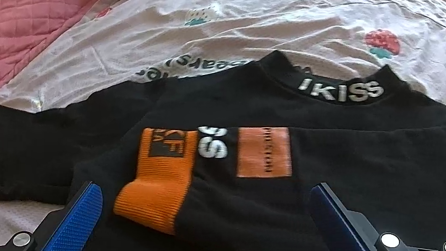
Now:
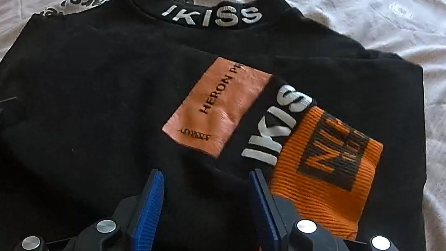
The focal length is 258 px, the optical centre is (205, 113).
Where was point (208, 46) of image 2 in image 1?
[353, 122]
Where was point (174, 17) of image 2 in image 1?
[312, 92]
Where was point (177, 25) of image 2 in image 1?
[316, 100]
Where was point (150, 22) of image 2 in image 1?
[291, 97]
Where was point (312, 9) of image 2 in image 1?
[408, 76]
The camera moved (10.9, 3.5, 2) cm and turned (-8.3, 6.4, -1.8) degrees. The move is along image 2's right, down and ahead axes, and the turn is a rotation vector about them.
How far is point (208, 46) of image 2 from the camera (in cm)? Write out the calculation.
In image 1: (353, 122)
Lens distortion: too large to triangulate
Estimated depth ~ 20.1 cm
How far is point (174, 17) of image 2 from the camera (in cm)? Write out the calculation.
In image 1: (312, 92)
Lens distortion: too large to triangulate
Estimated depth ~ 22.4 cm
